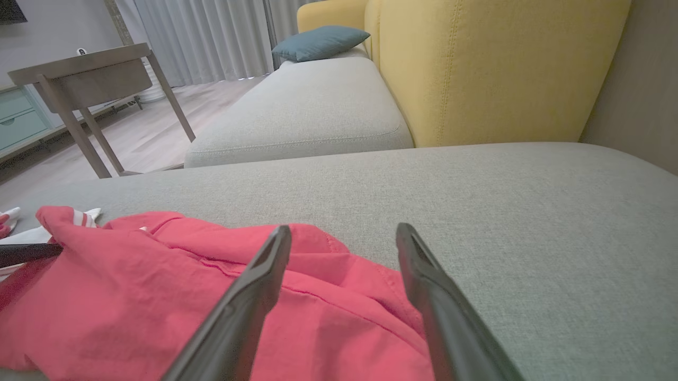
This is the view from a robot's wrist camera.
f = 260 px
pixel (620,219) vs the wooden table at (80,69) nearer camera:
pixel (620,219)
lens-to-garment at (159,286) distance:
7 inches
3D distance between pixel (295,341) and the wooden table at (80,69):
45 inches
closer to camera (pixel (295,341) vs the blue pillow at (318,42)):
pixel (295,341)
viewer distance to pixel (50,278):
8 inches
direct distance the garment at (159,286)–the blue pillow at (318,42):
65 inches
